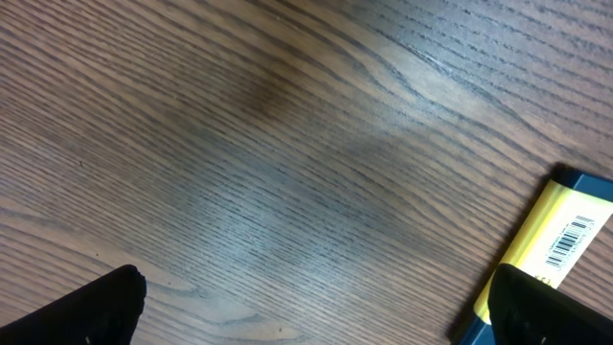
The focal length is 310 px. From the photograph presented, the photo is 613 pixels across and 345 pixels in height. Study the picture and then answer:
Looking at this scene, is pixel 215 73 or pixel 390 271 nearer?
pixel 215 73

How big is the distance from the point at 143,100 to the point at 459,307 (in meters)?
0.198

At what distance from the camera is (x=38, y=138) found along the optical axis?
6.28 inches

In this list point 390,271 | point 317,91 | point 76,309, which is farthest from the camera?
point 390,271

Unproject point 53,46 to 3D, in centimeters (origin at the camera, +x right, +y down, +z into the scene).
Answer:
(-11.9, -5.9, 14.3)

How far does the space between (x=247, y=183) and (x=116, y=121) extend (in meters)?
0.072

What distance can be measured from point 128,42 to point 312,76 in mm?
85

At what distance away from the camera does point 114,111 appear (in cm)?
15.1

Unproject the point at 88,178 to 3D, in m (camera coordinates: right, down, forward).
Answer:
(-0.117, 0.003, 0.165)

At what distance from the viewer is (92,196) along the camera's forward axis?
0.168m

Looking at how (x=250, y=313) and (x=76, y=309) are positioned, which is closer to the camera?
(x=76, y=309)

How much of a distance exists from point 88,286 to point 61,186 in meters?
0.124

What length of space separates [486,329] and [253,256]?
13.2cm

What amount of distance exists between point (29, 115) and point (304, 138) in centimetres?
14.0

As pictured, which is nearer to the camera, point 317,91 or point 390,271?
point 317,91

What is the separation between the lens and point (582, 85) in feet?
0.424

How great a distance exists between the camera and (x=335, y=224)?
0.529 feet

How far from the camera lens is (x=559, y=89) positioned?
0.131 m

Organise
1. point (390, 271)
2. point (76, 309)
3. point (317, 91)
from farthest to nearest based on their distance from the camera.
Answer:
point (390, 271) > point (317, 91) > point (76, 309)

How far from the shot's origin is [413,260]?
16.4cm

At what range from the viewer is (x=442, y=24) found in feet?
0.415

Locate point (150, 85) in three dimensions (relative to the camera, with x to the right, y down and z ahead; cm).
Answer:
(-7.4, -4.2, 14.6)

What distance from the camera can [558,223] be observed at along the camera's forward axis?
14.5cm
